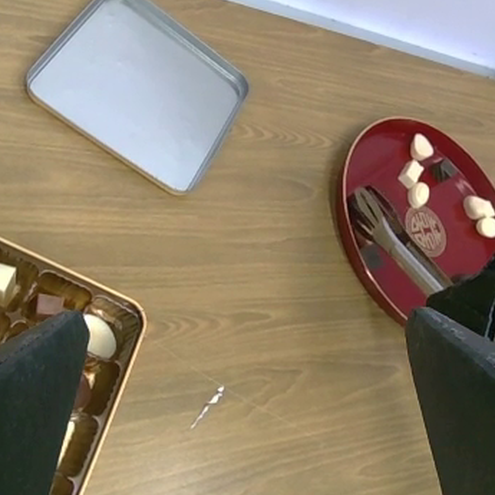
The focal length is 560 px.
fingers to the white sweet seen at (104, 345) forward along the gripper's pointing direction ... 5.7 inches
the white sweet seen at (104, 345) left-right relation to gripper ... Left
